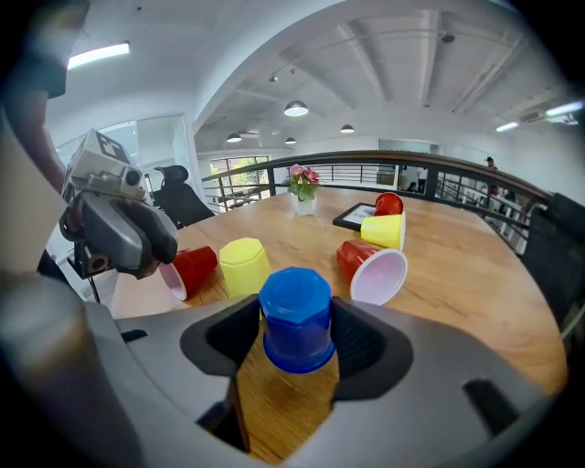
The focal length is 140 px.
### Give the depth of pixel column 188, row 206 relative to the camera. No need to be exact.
roughly 0.9 m

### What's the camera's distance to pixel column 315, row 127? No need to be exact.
roughly 5.0 m

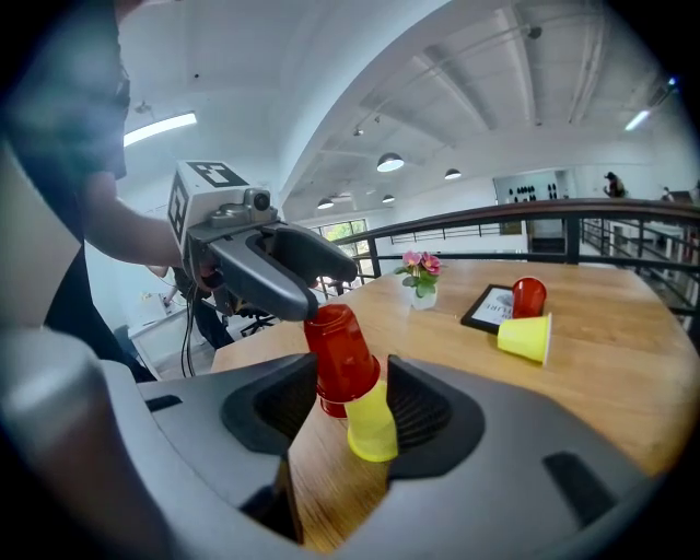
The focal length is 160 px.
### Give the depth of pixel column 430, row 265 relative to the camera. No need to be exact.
roughly 0.4 m

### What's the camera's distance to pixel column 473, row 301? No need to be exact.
roughly 0.4 m

